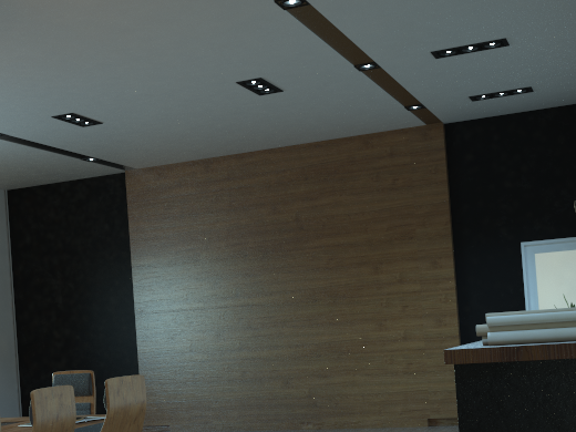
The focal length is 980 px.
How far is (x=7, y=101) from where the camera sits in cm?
939

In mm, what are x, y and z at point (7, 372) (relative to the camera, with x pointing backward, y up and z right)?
(-14066, -2302, -4145)

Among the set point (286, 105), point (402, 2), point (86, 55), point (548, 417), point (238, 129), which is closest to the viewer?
point (548, 417)

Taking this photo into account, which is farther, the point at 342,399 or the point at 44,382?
the point at 44,382

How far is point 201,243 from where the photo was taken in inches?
527

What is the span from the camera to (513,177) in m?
12.2

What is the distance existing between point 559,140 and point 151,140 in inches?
190

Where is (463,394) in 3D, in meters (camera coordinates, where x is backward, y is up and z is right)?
(-3.70, -0.67, 0.65)

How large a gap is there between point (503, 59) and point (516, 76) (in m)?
0.83

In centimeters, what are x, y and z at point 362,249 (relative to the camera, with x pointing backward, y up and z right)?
(-1265, -44, 94)

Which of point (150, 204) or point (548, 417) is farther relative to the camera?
point (150, 204)

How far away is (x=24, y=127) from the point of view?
10587 mm

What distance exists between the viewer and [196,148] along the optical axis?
12.7m

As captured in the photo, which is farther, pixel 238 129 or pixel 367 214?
pixel 367 214

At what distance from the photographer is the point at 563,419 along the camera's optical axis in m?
3.58

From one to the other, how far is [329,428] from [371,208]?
112 inches

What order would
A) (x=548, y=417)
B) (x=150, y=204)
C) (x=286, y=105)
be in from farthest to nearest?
(x=150, y=204) → (x=286, y=105) → (x=548, y=417)

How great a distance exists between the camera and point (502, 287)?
1215 centimetres

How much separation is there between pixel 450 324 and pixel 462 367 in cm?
864

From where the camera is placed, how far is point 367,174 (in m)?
12.7

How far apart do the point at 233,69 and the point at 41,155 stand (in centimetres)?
411

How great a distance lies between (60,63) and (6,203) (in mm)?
6783

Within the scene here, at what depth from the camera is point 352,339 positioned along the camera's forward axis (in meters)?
12.6
